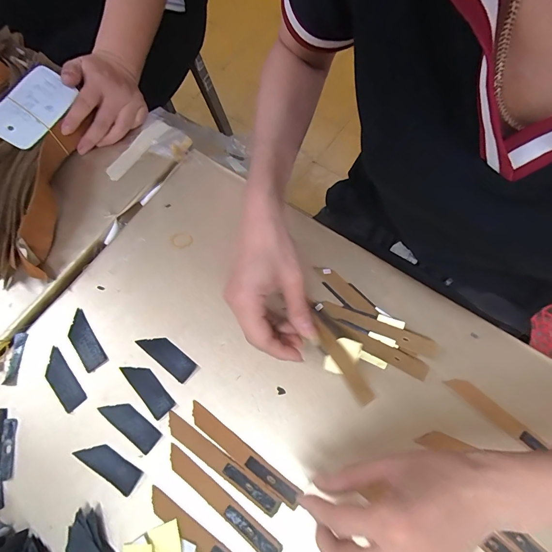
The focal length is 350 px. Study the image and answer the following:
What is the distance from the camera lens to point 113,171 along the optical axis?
435 millimetres

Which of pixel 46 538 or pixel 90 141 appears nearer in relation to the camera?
pixel 46 538

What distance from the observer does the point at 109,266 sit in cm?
39.6

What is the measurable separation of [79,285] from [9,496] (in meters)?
0.206

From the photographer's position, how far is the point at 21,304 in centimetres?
38.2

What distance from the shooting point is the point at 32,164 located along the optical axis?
39.3 centimetres

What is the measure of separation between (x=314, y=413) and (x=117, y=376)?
20.1 cm

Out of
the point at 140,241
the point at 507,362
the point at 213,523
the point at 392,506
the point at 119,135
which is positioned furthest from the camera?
the point at 119,135

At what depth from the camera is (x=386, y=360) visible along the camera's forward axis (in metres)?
0.343

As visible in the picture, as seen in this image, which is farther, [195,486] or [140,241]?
[140,241]

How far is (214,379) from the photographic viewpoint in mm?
347

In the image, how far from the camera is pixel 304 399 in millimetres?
339

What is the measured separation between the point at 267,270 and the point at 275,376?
12.1 centimetres

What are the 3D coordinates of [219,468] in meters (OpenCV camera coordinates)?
(-0.052, 0.176, 0.318)

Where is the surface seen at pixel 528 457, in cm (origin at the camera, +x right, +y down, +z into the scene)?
(17.2, 12.4, 23.8)

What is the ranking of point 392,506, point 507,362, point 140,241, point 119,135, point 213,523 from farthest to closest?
point 119,135, point 140,241, point 507,362, point 213,523, point 392,506

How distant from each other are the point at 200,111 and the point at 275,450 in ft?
4.897

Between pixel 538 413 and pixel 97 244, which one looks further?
pixel 97 244

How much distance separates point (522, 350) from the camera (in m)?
0.345

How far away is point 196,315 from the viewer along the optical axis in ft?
1.217

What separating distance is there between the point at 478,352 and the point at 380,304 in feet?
0.345

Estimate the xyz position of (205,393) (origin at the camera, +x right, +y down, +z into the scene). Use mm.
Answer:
(-69, 116, 343)

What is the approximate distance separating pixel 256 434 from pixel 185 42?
0.752m
